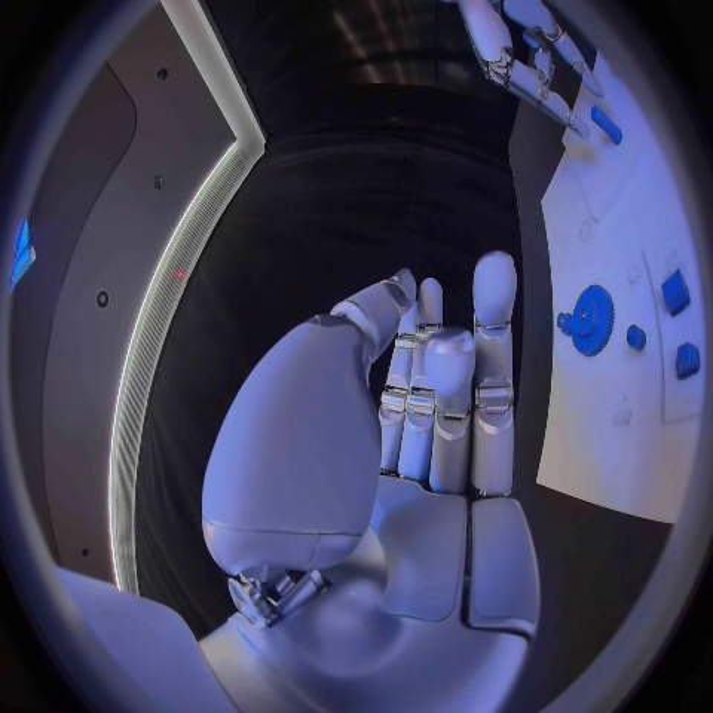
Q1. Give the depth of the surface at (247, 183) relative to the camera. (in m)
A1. 1.110 m, roughly.

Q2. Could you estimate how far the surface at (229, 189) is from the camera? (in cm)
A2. I'd estimate 108.4 cm.

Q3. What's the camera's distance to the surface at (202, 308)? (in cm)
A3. Maybe 86.2 cm.

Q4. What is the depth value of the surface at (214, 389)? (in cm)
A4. I'd say 71.0 cm.

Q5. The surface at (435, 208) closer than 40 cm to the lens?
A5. No

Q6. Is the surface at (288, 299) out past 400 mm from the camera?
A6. Yes

